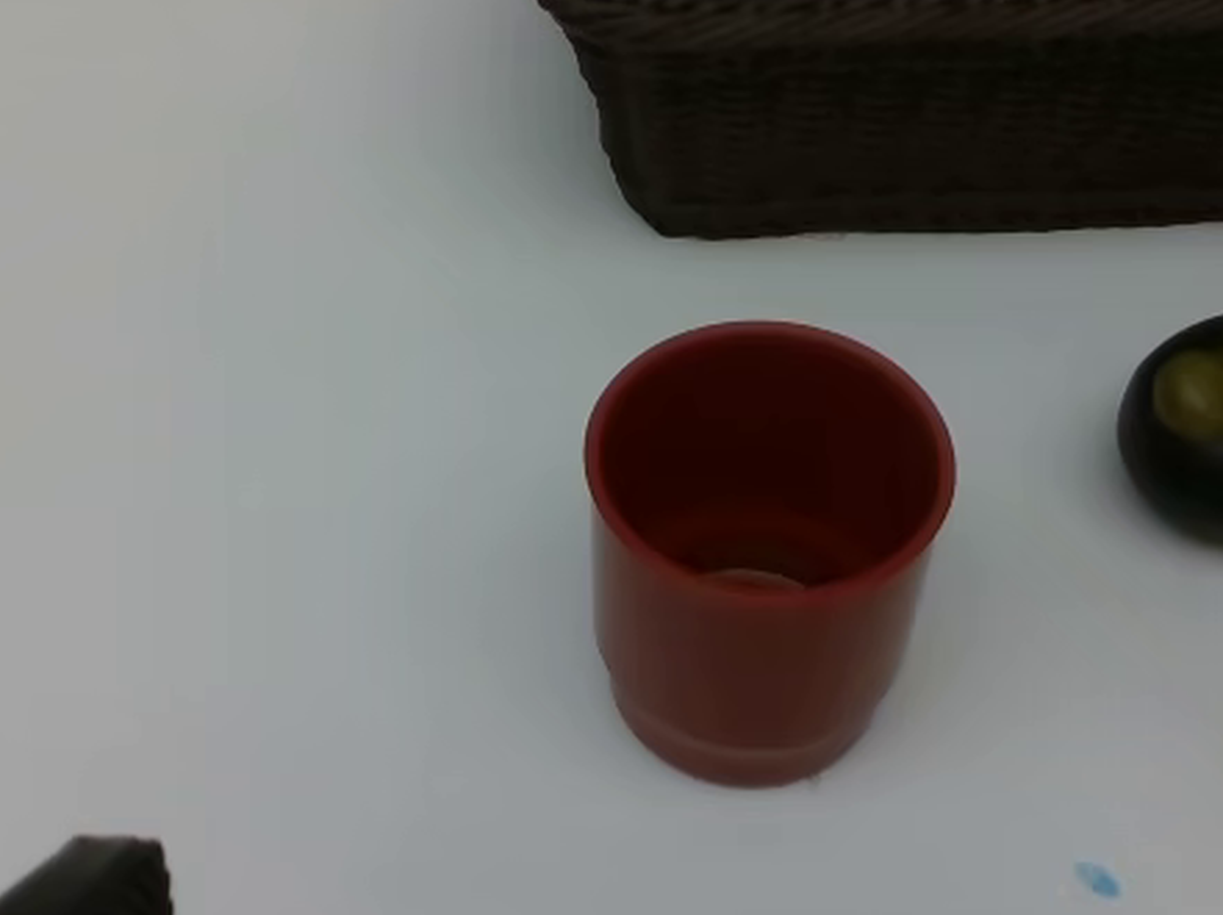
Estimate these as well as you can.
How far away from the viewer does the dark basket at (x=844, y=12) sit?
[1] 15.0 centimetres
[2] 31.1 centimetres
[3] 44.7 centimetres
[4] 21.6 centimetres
[3]
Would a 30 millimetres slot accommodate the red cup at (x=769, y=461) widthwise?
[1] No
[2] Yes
[1]
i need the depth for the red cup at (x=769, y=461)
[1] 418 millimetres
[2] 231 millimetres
[1]
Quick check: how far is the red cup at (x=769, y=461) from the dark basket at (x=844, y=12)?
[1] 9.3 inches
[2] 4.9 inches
[2]
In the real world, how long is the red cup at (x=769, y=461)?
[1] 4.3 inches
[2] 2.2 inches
[1]
